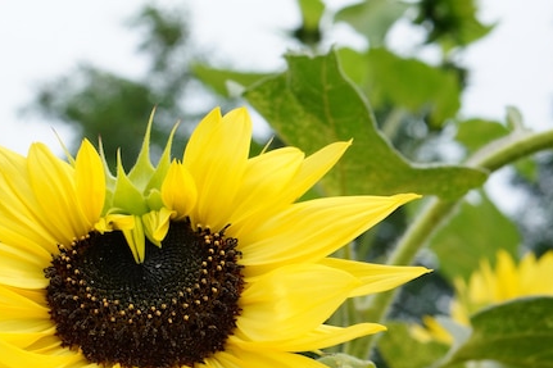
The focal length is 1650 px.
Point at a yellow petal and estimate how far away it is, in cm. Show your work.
Pixel: (312, 228)
Edge pixels: (243, 251), (416, 195)
Apparent span = √((416 - 243)² + (251 - 195)²) = 182 px
Physical span ≈ 5.0 cm
Distance from the camera = focal length · physical span / apparent span = 1650 · 5.0 / 182 = 45.3 cm
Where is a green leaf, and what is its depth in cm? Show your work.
Pixel: (340, 118)
Edge pixels: (266, 80), (456, 198)
Apparent span = √((456 - 266)² + (198 - 80)²) = 224 px
Physical span ≈ 7.4 cm
Distance from the camera = focal length · physical span / apparent span = 1650 · 7.4 / 224 = 54.5 cm
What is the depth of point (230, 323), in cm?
46.6
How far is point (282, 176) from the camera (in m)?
0.46
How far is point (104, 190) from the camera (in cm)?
46.9
